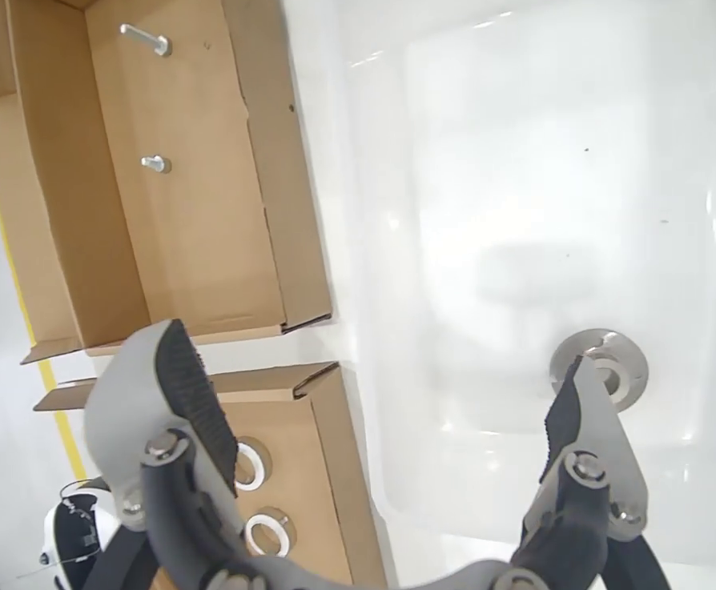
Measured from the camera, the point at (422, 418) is 28.6 cm away.
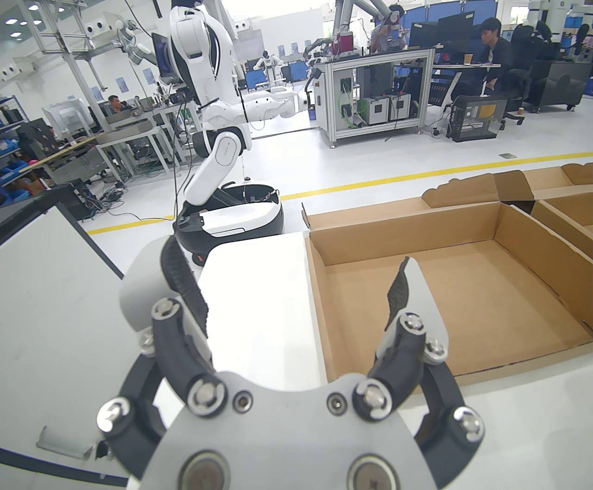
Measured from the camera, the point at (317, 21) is 390.9 cm away.
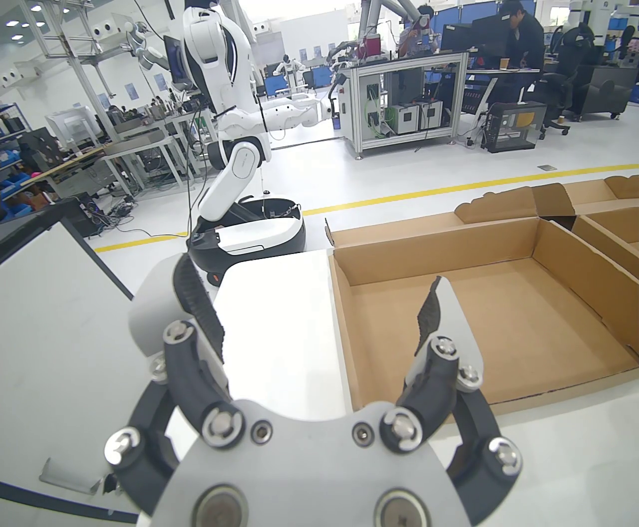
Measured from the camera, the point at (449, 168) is 227.9 cm away.
